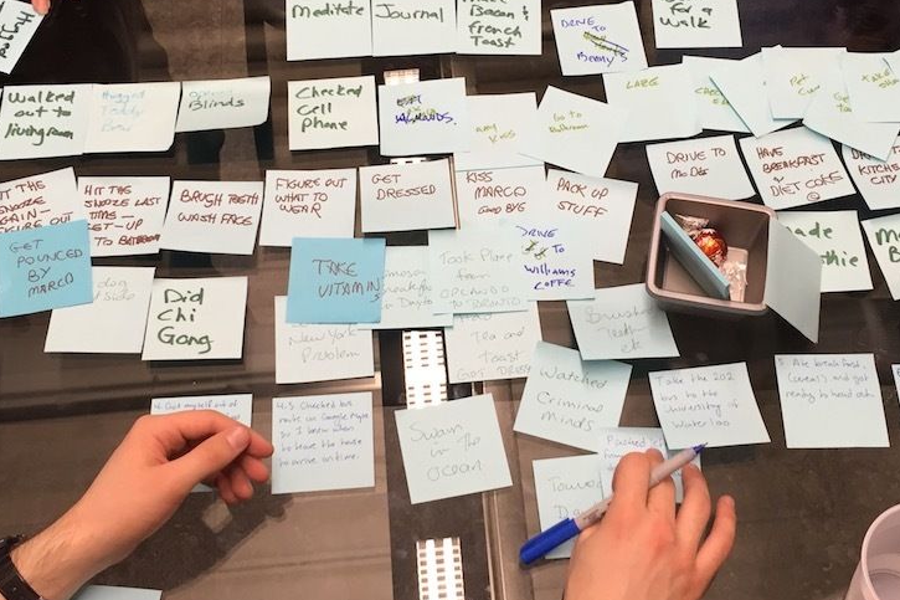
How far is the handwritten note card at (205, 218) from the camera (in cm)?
103.8
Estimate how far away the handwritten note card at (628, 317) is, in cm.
97.2
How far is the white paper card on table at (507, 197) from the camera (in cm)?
104.9
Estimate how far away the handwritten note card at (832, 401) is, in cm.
94.8
